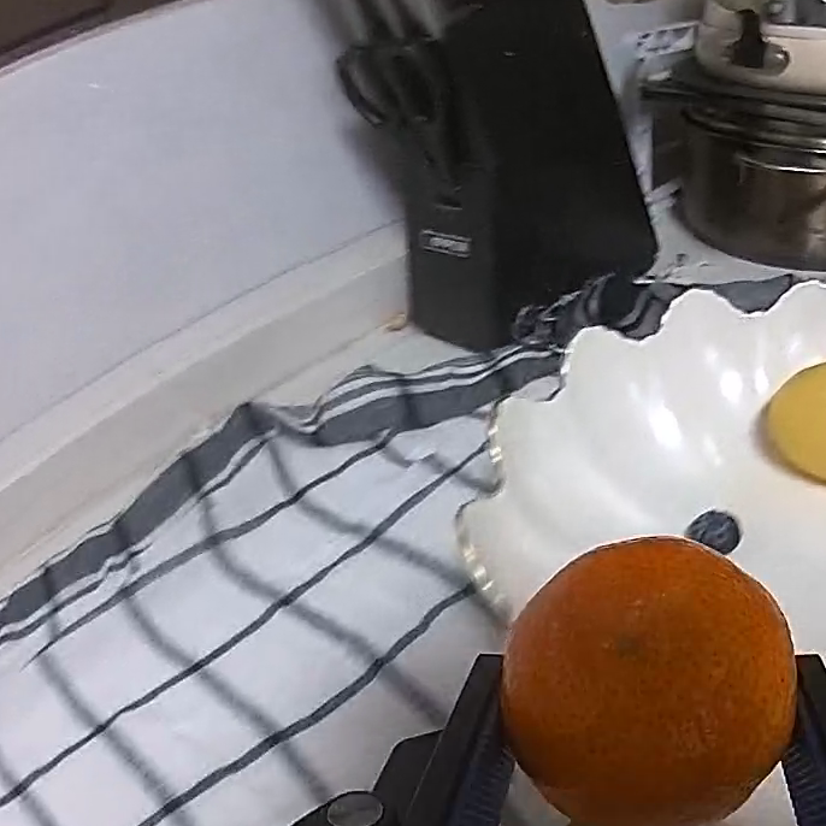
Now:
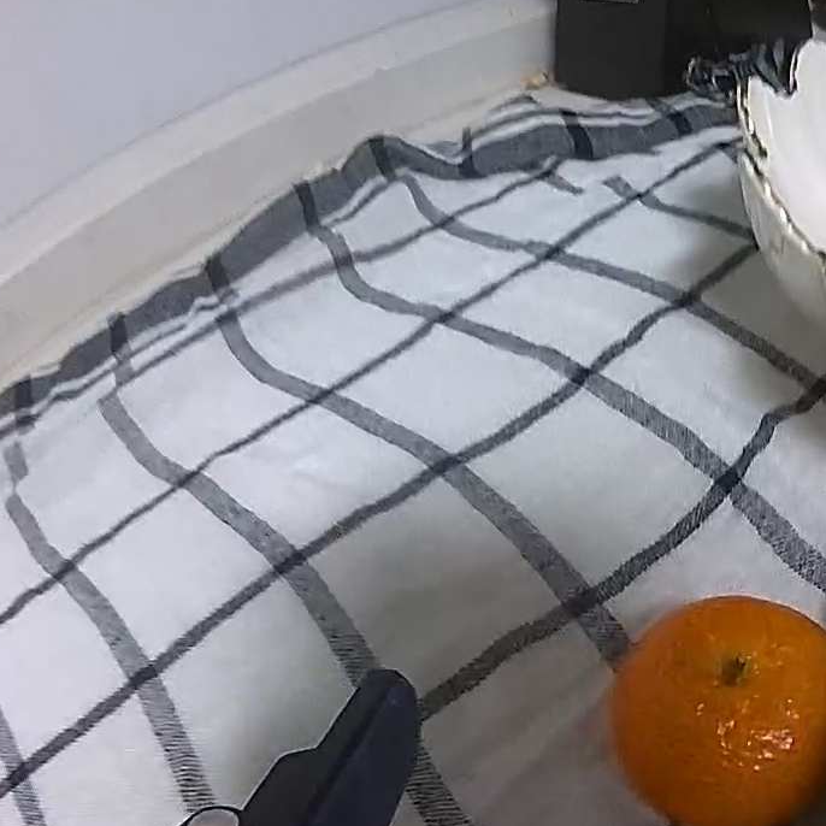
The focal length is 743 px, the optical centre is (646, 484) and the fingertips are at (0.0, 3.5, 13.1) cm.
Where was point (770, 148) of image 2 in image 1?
[510, 472]
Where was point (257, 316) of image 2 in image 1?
[148, 588]
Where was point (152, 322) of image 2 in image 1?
[75, 575]
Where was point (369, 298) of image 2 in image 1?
[232, 576]
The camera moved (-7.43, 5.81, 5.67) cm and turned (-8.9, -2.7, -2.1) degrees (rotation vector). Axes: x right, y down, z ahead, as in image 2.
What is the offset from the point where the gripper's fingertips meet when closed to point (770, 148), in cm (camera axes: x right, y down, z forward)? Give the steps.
Match in image 1: (510, 472)
Lens distortion: large, but it has little effect on this depth
With the camera's turn undone = (510, 472) rotated by (8.9, 2.7, 2.1) degrees = (547, 351)
Parallax in x = 547 - 770 = -223 px
Pixels from centre = 547 - 646 = -99 px
Depth = (focal length * move right - pixels from centre * move ahead) / parallax = (743 * (-7.43) - (-99) * 5.67) / (-223) = (-5520.49 - (-561.33)) / (-223) = -4959.16 / (-223) = 22.2 cm
Right of the camera: about 4.0 cm
Down from the camera: about -10.9 cm
Offset = (right, down, depth) - fingertips = (4.0, -10.9, 22.2) - (0.0, 3.5, 13.1) = (4.0, -14.4, 9.1) cm
If I closed now, would that point be between the fingertips? no
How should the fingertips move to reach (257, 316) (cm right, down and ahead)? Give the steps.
Match in image 1: (148, 588)
Lens distortion: too large to triangulate
Depth: about 25.5 cm
Right of the camera: about -15.1 cm
Down from the camera: about -6.5 cm
Offset = (right, down, depth) - fingertips = (-15.1, -6.5, 25.5) - (0.0, 3.5, 13.1) = (-15.1, -10.0, 12.4) cm
If I closed now, would that point be between the fingertips? no
